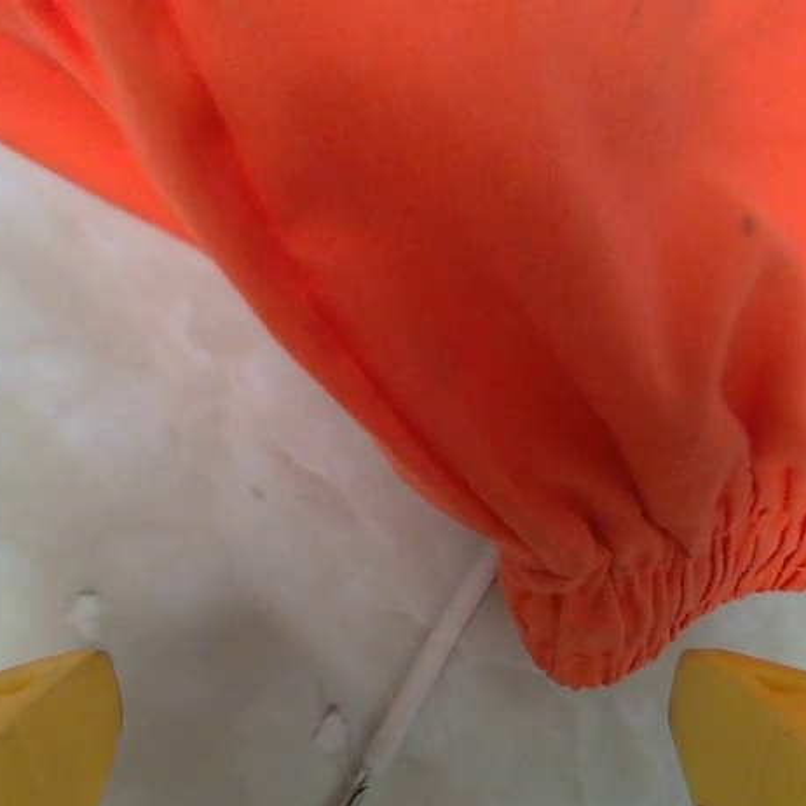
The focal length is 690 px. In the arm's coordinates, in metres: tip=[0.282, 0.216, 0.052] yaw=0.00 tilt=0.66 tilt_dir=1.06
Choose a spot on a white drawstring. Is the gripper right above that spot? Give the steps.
White drawstring: pixel (428, 672)
Going straight down, the gripper lands at: (317, 633)
Gap right in the image ≈ 0.024 m
Gap up in the image ≈ -0.010 m
Image right, in the arm's axes = (cos(yaw), sin(yaw)) = (cos(0.00), sin(0.00)) = (1.000, 0.000)
Image up, in the arm's axes = (-sin(yaw), cos(yaw)) = (0.000, 1.000)
Move = gap right * image right + gap up * image up = 0.024 * (1.000, 0.000) + (-0.010) * (0.000, 1.000) = (0.024, -0.010) m
Goal = tip + move = (0.282, 0.216) + (0.024, -0.010) = (0.306, 0.206) m
Length of the move = sqrt(0.024^2 + (-0.010)^2) = 0.026 m
Lined up (within 0.02 m)? 0.026 >= 0.02, so no
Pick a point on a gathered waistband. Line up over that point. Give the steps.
Gathered waistband: pixel (742, 541)
Going straight down, the gripper lands at: (317, 633)
Gap right in the image ≈ 0.084 m
Gap up in the image ≈ 0.016 m
Image right, in the arm's axes = (cos(yaw), sin(yaw)) = (cos(0.00), sin(0.00)) = (1.000, 0.000)
Image up, in the arm's axes = (-sin(yaw), cos(yaw)) = (0.000, 1.000)
Move = gap right * image right + gap up * image up = 0.084 * (1.000, 0.000) + 0.016 * (0.000, 1.000) = (0.084, 0.016) m
Goal = tip + move = (0.282, 0.216) + (0.084, 0.016) = (0.366, 0.232) m
Length of the move = sqrt(0.084^2 + 0.016^2) = 0.086 m
Already lined up (within 0.02 m)? 0.086 >= 0.02, so no
